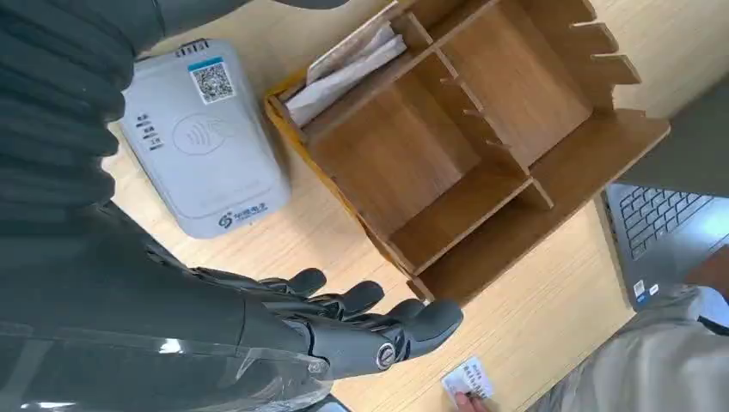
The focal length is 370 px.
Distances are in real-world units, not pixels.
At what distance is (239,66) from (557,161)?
9.37 inches

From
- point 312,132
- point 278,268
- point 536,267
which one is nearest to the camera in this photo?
point 312,132

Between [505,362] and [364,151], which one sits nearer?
[364,151]

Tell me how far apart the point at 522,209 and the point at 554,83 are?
0.11 metres

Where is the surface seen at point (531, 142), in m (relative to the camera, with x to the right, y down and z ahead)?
(0.130, -0.051, 0.289)

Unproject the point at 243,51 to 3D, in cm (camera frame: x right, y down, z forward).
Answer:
(-9.0, -11.7, 27.4)

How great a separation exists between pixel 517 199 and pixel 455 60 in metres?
0.11

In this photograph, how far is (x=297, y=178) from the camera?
0.32 m

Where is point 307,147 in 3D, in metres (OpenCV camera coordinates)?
(-0.035, -0.037, 0.226)

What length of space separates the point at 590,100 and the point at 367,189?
0.624ft

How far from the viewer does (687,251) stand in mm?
509

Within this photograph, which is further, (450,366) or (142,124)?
(450,366)

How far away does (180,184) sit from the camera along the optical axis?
0.853 feet

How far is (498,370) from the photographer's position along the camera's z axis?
0.49 metres

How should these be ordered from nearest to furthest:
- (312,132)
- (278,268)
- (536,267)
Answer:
(312,132) → (278,268) → (536,267)

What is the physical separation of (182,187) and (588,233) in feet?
1.47

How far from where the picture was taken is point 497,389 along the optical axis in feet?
1.66

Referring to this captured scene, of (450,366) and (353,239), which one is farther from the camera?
(450,366)

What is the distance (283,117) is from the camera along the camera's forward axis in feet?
0.75

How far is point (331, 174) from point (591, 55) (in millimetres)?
204

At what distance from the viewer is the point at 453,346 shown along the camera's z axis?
451 mm

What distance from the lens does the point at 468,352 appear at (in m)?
0.46

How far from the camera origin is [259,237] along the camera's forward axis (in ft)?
1.05
